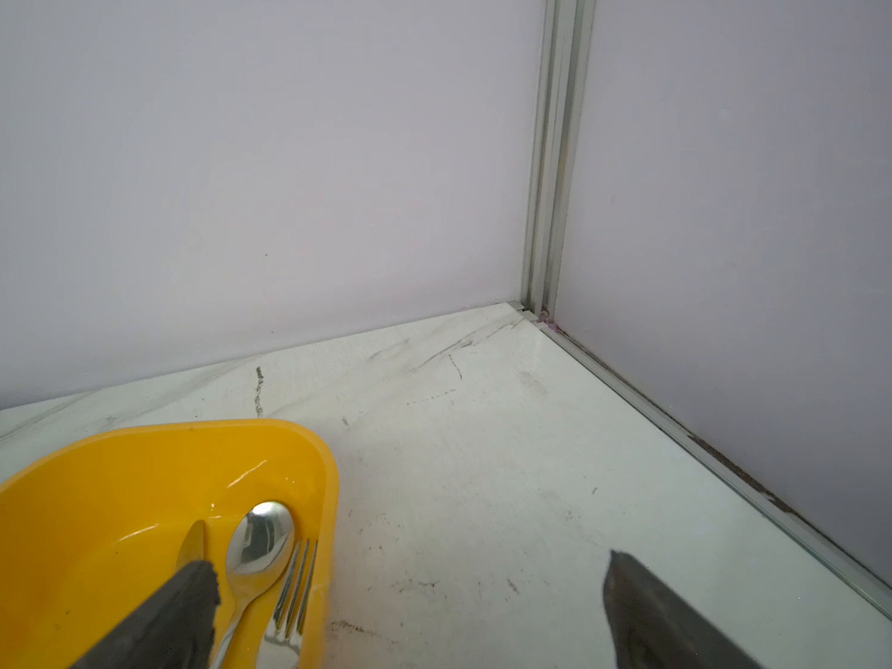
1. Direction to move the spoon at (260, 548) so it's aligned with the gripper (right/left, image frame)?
right
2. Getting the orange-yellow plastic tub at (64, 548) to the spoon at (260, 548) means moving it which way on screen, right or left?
right
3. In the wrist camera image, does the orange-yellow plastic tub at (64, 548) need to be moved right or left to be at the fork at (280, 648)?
right
